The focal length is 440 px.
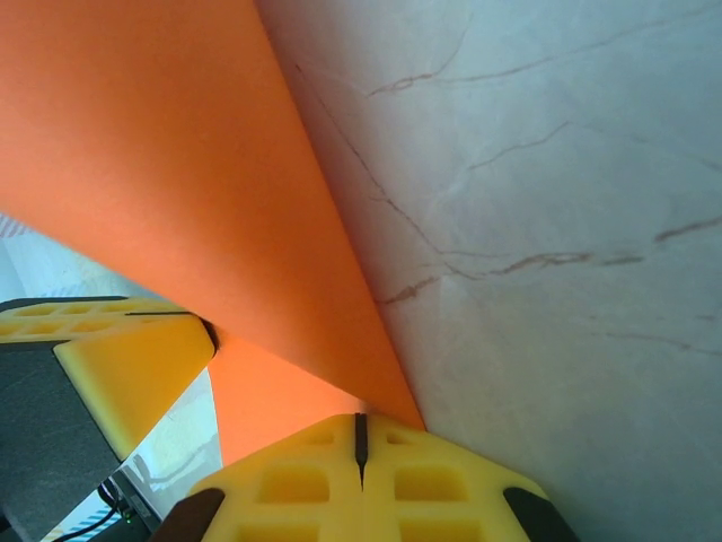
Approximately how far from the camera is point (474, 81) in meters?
0.05

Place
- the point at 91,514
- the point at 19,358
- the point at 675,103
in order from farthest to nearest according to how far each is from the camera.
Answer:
the point at 91,514 > the point at 19,358 > the point at 675,103

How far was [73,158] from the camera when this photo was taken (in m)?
0.06

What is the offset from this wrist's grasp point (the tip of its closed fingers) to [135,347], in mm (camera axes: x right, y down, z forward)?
(-61, -15, 27)

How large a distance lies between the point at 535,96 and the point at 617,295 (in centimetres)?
2.4

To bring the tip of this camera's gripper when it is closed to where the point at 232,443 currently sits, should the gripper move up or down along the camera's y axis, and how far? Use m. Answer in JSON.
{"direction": "down", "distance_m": 0.026}

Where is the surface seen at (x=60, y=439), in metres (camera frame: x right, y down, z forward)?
(-0.076, 0.043, 0.113)

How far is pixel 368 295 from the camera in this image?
2.99 inches

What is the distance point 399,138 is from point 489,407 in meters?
0.04

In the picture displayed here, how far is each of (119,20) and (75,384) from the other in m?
0.09

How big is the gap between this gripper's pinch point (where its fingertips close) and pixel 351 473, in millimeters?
27

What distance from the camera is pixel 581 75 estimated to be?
44mm

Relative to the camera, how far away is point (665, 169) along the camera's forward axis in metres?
0.04

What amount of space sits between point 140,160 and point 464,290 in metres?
0.05

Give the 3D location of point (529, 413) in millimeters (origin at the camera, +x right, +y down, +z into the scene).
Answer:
(25, 20, 63)

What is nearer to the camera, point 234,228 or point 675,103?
point 675,103

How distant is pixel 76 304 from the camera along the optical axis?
0.477ft

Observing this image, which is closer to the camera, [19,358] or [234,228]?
[234,228]

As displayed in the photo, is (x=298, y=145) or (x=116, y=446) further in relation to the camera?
(x=116, y=446)

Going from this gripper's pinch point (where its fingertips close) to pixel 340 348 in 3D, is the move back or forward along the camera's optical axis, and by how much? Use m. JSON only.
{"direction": "back", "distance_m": 0.018}

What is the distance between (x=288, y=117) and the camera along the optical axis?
0.07 m

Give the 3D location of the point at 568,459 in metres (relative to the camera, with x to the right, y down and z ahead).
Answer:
(0.029, 0.026, 0.061)

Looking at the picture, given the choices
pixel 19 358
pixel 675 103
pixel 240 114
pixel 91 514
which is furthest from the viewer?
pixel 91 514

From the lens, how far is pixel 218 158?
0.06m

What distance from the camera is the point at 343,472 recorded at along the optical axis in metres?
0.07

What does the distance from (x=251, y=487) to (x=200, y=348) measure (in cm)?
7.9

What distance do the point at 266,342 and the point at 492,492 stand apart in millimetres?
42
